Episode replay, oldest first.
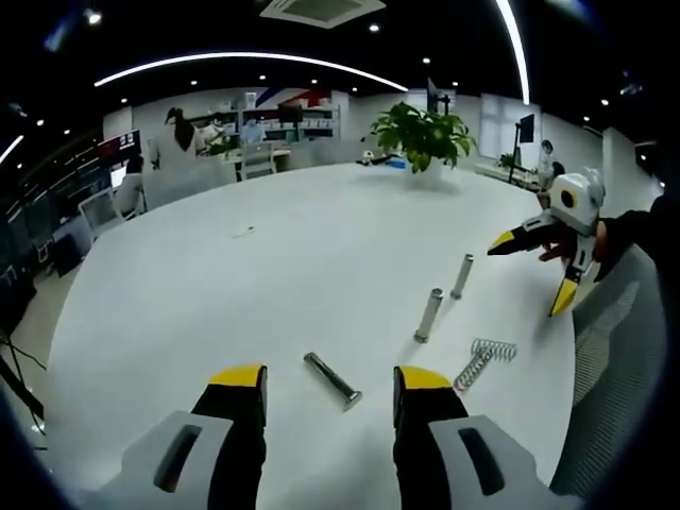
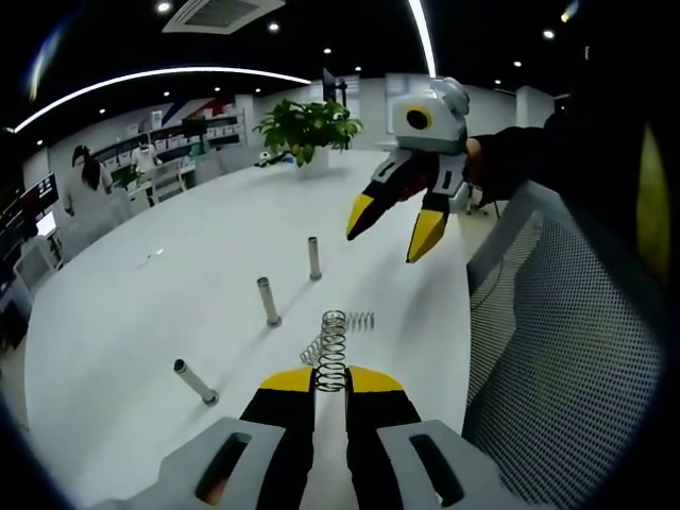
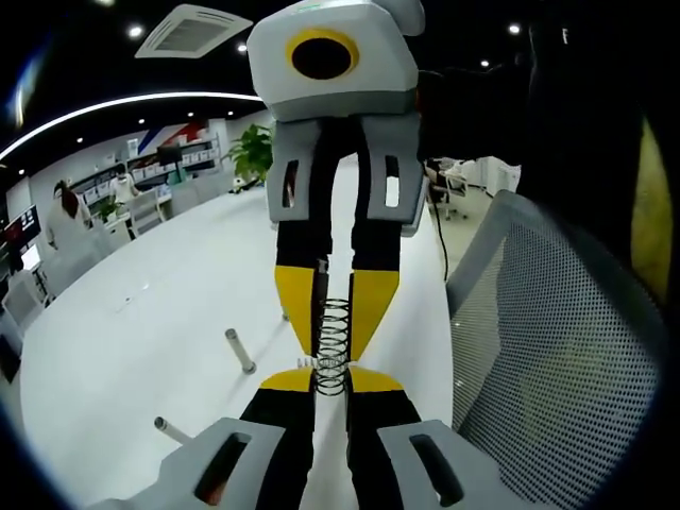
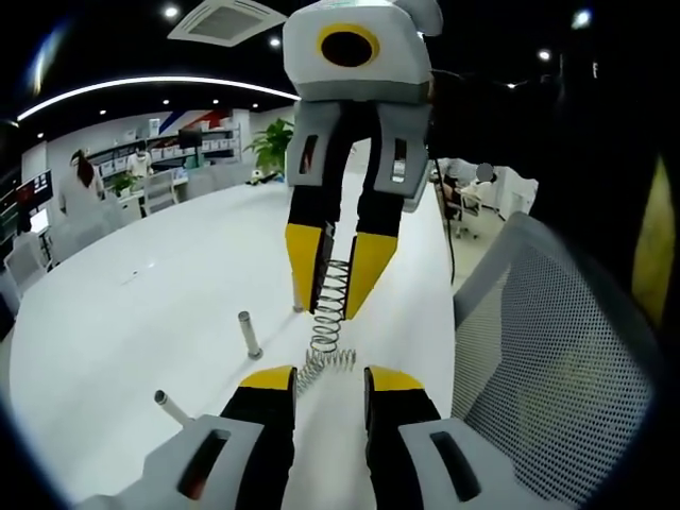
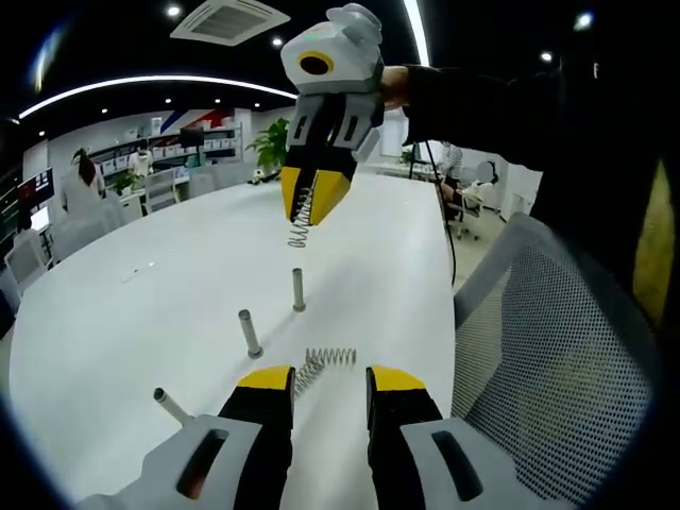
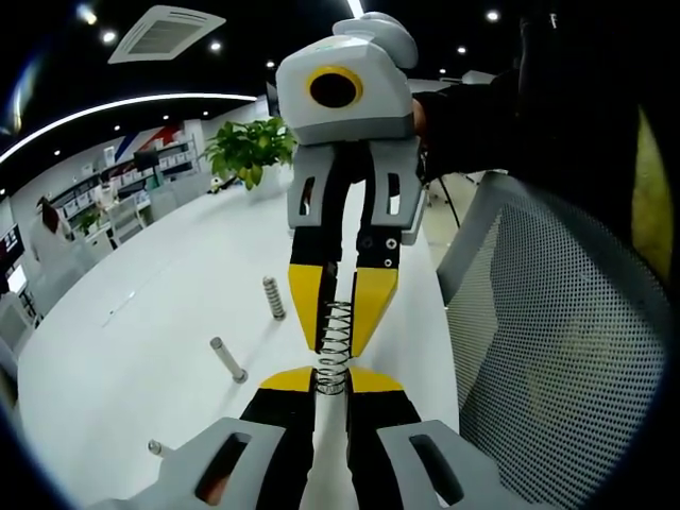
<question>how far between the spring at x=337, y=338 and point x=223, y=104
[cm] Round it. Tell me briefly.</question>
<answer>About 708 cm apart.</answer>
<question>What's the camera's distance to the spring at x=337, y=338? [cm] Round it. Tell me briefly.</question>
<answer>12 cm or so.</answer>
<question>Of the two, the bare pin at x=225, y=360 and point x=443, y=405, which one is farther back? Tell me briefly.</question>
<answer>The bare pin at x=225, y=360.</answer>
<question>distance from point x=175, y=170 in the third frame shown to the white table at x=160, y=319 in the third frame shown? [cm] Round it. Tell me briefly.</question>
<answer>That's roughly 442 cm.</answer>
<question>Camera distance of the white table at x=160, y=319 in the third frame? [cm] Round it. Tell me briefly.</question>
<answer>28 cm or so.</answer>
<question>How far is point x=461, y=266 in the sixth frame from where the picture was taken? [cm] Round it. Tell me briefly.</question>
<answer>Looks like 27 cm.</answer>
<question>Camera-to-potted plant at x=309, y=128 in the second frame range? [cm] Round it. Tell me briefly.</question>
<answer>69 cm from the camera.</answer>
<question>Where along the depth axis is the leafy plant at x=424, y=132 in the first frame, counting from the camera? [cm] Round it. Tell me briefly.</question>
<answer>I'd estimate 64 cm.</answer>
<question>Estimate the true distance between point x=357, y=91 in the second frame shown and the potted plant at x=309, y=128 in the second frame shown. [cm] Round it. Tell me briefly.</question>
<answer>About 514 cm, straight-line.</answer>
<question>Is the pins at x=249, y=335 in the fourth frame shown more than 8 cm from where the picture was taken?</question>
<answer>yes</answer>
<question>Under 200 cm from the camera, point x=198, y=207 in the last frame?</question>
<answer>yes</answer>
